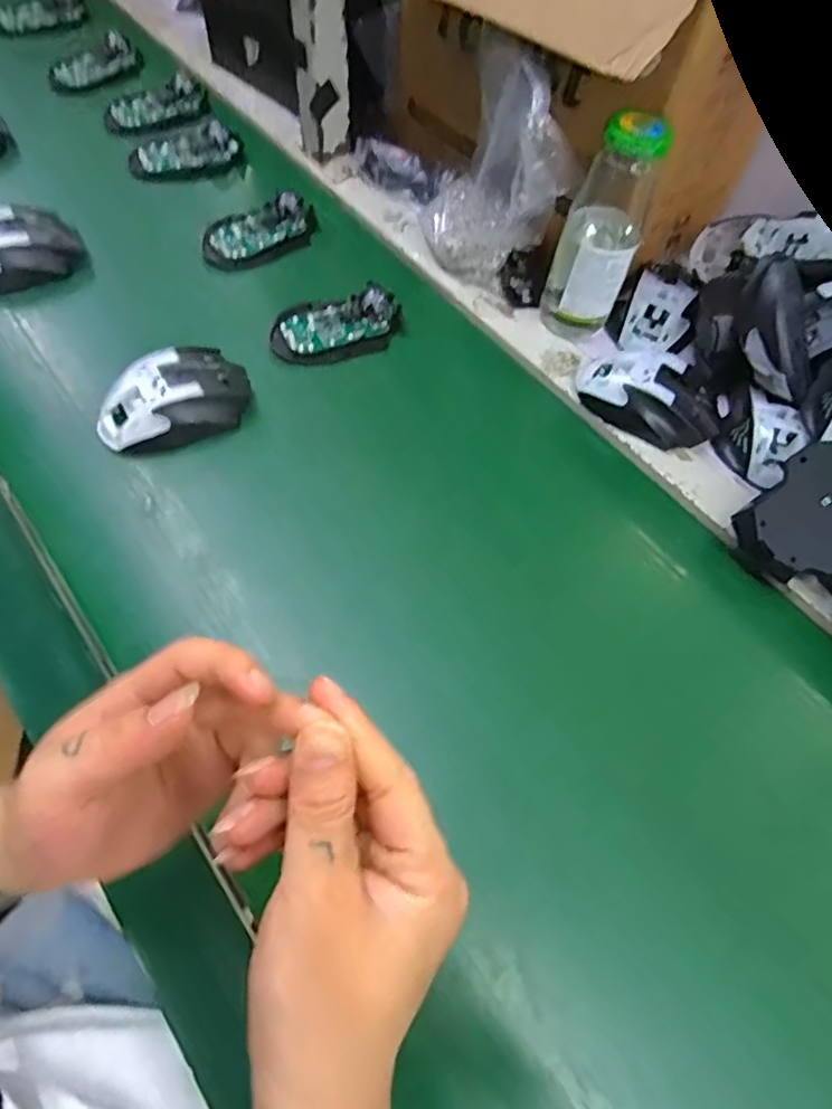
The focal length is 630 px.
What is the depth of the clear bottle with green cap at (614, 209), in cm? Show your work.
Edge pixels: (642, 111), (564, 336)
Actual size: about 19.3 cm
Size in pixels = sqrt((642 - 564)^2 + (336 - 111)^2) = 238 px
Distance = focal length * actual size / size in pixels = 630 * 19.3 / 238 = 51.1 cm
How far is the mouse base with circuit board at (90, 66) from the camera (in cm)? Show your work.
Edge pixels: (55, 92), (133, 45)
Actual size: about 10.6 cm
Size in pixels = sqrt((133 - 55)^2 + (92 - 45)^2) = 91 px
Distance = focal length * actual size / size in pixels = 630 * 10.6 / 91 = 73.4 cm
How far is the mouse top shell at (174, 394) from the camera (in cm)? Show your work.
Edge pixels: (96, 430), (249, 379)
Actual size: about 12.3 cm
Size in pixels = sqrt((249 - 96)^2 + (430 - 379)^2) = 161 px
Distance = focal length * actual size / size in pixels = 630 * 12.3 / 161 = 48.1 cm
